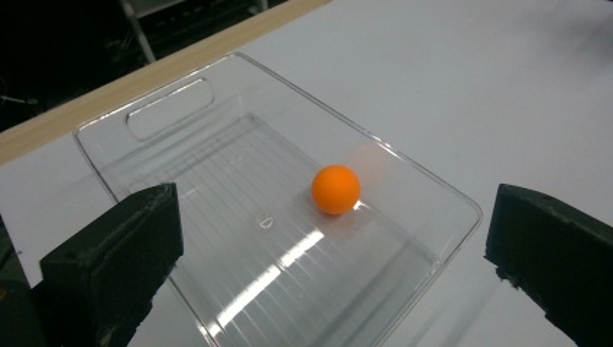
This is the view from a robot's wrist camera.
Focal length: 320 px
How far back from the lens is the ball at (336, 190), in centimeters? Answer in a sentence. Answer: From the viewpoint of this photo, the ball at (336, 190) is 24.6 centimeters away.
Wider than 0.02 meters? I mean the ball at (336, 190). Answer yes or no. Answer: yes
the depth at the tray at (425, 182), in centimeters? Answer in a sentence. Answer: In camera coordinates, the tray at (425, 182) has a depth of 29.4 centimeters.
